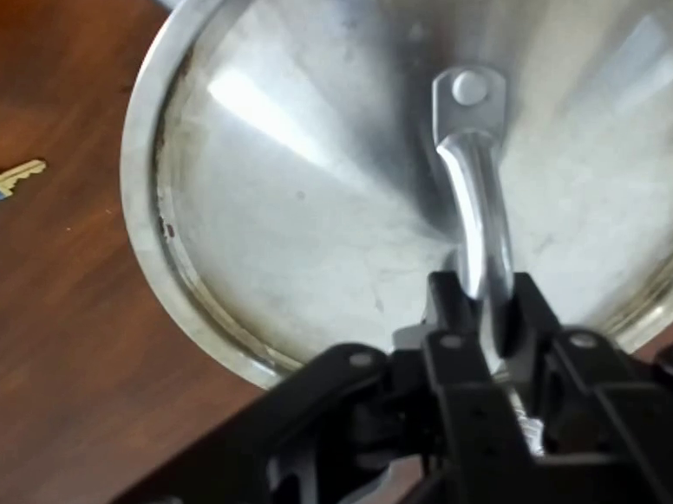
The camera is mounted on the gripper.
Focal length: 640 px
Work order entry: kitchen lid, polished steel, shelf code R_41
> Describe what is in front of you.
A round, shiny metal lid with an arched metal handle lies on a reddish-brown wooden surface. My black gripper is at the handle, and part of a gold-coloured key shows at the left edge.
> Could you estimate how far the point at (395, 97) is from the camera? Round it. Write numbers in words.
Six inches.
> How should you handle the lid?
Grip it firmly by its raised handle and lift slowly, keeping it level so the smooth metal doesn't slip or swing.
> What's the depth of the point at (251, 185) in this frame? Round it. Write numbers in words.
Seven inches.
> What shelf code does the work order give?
R_41
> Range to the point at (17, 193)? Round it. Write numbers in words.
Fifteen inches.
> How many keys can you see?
I can see one key, partly in view at the left edge.
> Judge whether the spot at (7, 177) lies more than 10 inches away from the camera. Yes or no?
Yes.
